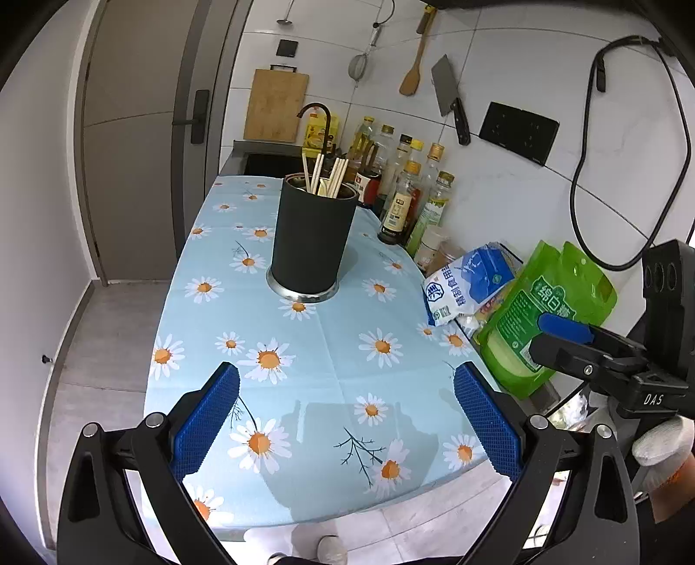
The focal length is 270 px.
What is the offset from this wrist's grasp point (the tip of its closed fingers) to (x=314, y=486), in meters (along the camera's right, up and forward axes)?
(-0.033, -0.149, 0.070)

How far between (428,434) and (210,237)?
49.6 cm

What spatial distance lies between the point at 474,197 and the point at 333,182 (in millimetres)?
299

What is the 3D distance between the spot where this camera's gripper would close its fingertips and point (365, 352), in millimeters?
226

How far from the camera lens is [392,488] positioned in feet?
0.700

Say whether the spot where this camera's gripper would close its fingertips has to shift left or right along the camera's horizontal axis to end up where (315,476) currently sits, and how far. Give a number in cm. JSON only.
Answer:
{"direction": "left", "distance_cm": 3.2}

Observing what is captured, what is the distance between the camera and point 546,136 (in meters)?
0.297

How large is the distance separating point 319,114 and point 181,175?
2.506ft

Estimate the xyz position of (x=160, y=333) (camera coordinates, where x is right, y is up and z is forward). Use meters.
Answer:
(-0.242, -0.054, 0.281)

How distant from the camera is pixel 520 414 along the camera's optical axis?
71 mm

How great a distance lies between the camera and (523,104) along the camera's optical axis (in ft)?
1.059

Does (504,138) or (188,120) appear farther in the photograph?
(188,120)

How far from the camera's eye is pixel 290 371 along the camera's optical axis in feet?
0.984

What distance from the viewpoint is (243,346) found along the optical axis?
308 mm

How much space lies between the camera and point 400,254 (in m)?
0.593

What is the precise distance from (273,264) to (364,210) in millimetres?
434

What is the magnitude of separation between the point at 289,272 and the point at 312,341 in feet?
0.346

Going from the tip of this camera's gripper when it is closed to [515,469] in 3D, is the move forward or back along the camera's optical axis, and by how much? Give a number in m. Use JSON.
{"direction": "back", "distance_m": 0.075}

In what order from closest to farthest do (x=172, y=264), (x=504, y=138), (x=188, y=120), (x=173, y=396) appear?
(x=173, y=396) < (x=504, y=138) < (x=188, y=120) < (x=172, y=264)

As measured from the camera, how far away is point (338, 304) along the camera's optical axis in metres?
0.412

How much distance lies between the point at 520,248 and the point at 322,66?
3.917ft

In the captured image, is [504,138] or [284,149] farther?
[284,149]

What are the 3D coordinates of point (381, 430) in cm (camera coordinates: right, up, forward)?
(3.6, -15.4, 26.6)

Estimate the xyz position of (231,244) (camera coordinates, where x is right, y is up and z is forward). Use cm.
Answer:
(-22.2, 8.6, 46.6)

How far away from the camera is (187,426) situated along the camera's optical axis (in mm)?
64

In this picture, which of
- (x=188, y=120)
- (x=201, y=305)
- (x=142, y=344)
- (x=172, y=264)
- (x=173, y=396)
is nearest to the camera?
(x=173, y=396)

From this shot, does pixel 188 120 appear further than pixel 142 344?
No
